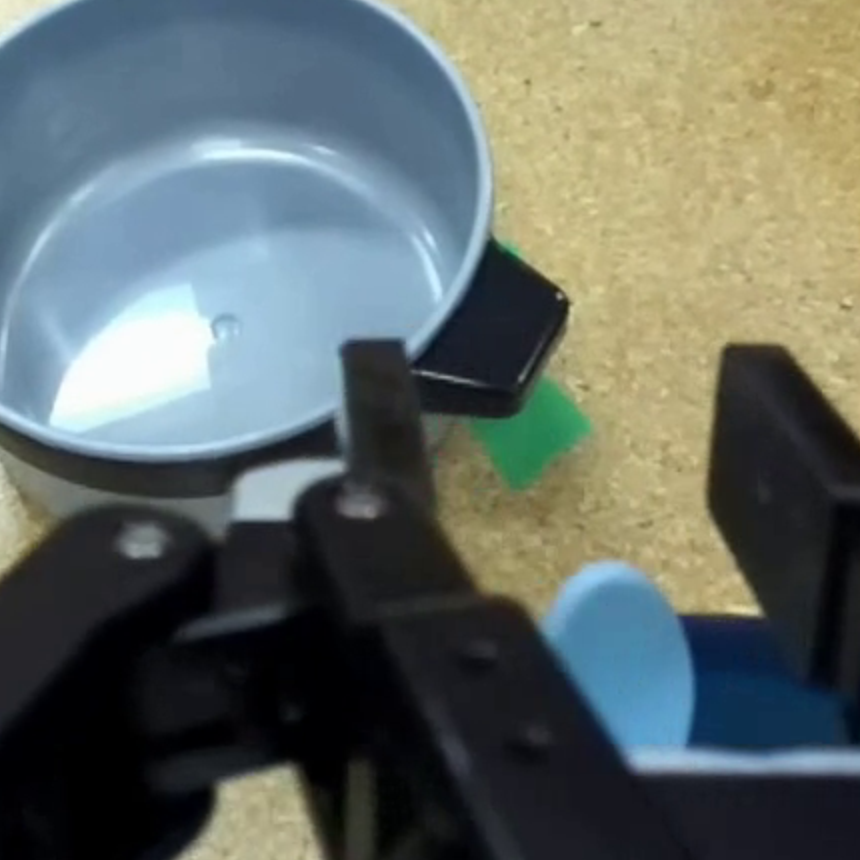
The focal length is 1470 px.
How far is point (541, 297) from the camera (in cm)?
27.8
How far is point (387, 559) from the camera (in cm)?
11.6
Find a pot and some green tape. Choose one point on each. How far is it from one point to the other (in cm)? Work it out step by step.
Pot: at (191, 195), depth ~ 36.4 cm
Green tape: at (519, 455), depth ~ 32.2 cm
Difference in the image plane ~ 9.6 cm
Depth difference = 36.4 - 32.2 = 4.2 cm
Distance = sqrt(difference in the image plane**2 + depth difference**2) = sqrt(9.6**2 + 4.2**2) = 10.5 cm
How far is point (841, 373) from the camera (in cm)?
32.7
